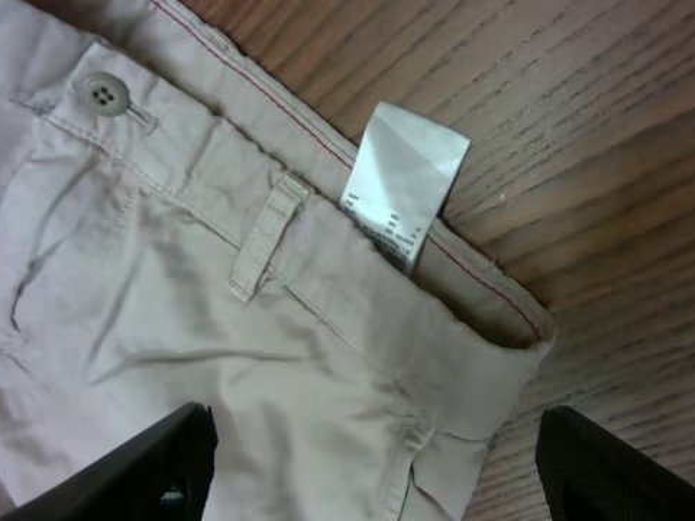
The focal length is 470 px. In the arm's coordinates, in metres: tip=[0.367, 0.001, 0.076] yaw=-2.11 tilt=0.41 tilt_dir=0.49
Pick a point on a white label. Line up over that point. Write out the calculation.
White label: pixel (409, 183)
Going straight down, the gripper lands at: (449, 315)
Offset right in the image ≈ -0.019 m
Offset up in the image ≈ 0.044 m
Image right, in the arm's axes = (cos(yaw), sin(yaw)) = (cos(-2.11), sin(-2.11)) = (-0.513, -0.858)
Image up, in the arm's axes = (-sin(yaw), cos(yaw)) = (0.858, -0.513)
Move = offset right × image right + offset up × image up = -0.019 × (-0.513, -0.858) + 0.044 × (0.858, -0.513) = (0.047, -0.006) m
Target = tip + move = (0.367, 0.001) + (0.047, -0.006) = (0.414, -0.005) m
Length of the move = √(0.047² + (-0.006)²) = 0.047 m
Lined up before moving (within 0.02 m)? 0.047 ≥ 0.02, so no
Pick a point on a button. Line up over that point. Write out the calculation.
Button: pixel (100, 94)
Going straight down, the gripper lands at: (449, 315)
Offset right in the image ≈ -0.137 m
Offset up in the image ≈ 0.077 m
Image right, in the arm's axes = (cos(yaw), sin(yaw)) = (cos(-2.11), sin(-2.11)) = (-0.513, -0.858)
Image up, in the arm's axes = (-sin(yaw), cos(yaw)) = (0.858, -0.513)
Move = offset right × image right + offset up × image up = -0.137 × (-0.513, -0.858) + 0.077 × (0.858, -0.513) = (0.136, 0.078) m
Target = tip + move = (0.367, 0.001) + (0.136, 0.078) = (0.503, 0.079) m
Length of the move = √(0.136² + 0.078²) = 0.157 m
Lined up before moving (within 0.02 m)? 0.157 ≥ 0.02, so no
